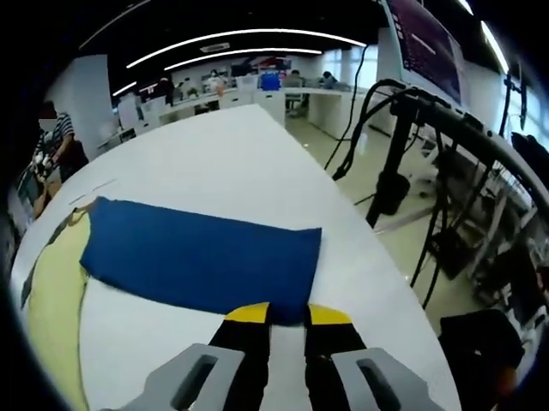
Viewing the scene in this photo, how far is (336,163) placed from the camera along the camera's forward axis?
1873 millimetres

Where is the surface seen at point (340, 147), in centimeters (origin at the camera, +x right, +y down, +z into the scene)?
(76.5, -96.5, 222.2)

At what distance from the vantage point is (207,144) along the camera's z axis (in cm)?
35.7

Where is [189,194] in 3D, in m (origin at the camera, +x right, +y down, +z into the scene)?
(-0.122, -0.032, 0.212)

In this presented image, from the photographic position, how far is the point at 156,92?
8.718 feet

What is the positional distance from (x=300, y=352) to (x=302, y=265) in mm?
66

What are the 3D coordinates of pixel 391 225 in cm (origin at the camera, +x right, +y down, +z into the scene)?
(77.1, 4.2, 114.5)

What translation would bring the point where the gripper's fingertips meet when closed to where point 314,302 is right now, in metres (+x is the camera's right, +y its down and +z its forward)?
(0.010, 0.002, -0.011)

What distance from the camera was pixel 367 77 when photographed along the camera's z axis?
9.419 feet

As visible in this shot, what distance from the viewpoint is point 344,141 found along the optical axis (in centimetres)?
239.5

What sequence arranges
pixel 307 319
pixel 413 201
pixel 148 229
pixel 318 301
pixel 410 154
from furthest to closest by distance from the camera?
pixel 410 154
pixel 413 201
pixel 148 229
pixel 318 301
pixel 307 319

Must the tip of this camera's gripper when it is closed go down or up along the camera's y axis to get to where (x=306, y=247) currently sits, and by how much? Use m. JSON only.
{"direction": "up", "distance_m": 0.033}

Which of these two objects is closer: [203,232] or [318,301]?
[318,301]

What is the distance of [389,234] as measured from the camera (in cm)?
108.8

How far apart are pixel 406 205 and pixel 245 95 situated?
2.08 m

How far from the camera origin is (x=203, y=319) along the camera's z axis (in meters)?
0.11

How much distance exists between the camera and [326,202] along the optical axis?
7.63 inches

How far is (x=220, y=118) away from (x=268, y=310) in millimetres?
679

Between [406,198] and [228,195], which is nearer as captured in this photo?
[228,195]

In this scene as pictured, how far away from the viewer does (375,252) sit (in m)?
0.14

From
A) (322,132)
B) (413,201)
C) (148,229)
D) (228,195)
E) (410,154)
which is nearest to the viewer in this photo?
(148,229)

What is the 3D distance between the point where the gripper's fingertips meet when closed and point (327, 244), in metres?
0.05

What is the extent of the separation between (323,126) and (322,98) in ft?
1.62

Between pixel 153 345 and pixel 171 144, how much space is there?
1.598ft

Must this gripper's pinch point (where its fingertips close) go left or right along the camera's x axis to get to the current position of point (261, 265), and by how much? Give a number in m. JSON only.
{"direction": "left", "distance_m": 0.029}

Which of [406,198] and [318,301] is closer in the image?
[318,301]

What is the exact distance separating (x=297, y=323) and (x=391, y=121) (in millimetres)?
3819
